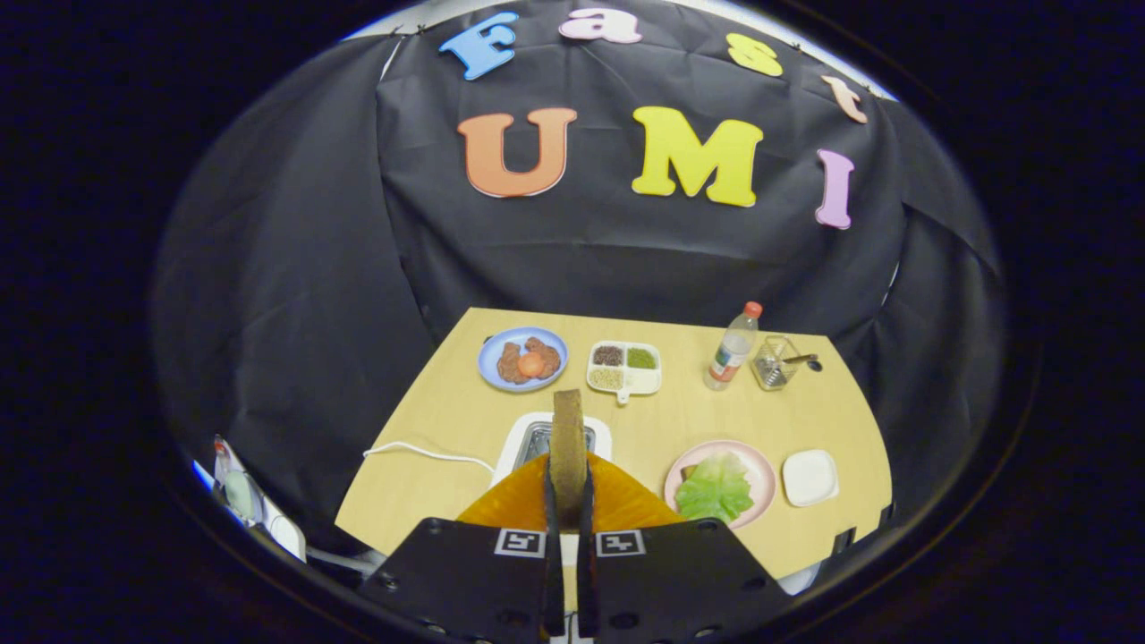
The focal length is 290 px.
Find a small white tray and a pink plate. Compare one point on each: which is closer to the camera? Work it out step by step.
Small white tray: at (641, 381), depth ≈ 58.7 cm
Pink plate: at (761, 472), depth ≈ 36.9 cm
Compare the depths: 36.9 < 58.7
Closer to the camera: pink plate
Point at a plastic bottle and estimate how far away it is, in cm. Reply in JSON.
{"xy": [737, 343], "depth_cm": 49.5}
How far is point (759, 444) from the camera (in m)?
0.442
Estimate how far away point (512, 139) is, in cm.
57.9
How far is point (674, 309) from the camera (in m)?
0.897
